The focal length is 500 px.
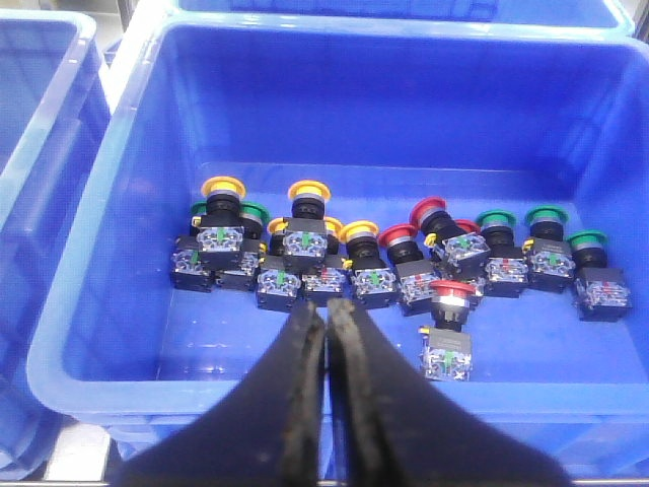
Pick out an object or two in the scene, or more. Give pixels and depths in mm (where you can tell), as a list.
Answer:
- clear contact block (451,329)
- blue plastic crate (133,183): 335 mm

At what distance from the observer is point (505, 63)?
0.448 m

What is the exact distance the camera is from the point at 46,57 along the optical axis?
0.433m

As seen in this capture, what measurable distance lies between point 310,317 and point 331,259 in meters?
0.327

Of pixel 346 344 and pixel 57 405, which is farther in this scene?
pixel 57 405

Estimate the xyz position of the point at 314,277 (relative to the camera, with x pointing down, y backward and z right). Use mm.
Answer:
(48, -426, -9)

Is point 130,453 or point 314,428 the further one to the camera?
point 130,453

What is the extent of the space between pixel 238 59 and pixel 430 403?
16.34 inches

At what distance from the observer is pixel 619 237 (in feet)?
1.486

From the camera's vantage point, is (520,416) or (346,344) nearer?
(346,344)

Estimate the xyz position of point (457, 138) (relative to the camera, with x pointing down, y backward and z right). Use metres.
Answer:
(-0.085, -0.516, 0.137)

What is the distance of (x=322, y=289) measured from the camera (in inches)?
16.57

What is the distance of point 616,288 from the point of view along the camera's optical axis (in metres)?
0.429

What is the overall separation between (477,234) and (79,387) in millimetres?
319

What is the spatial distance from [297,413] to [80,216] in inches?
9.86

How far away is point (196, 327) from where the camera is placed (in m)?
0.415

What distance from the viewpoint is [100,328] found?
0.282 m

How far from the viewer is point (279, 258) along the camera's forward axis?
434 millimetres
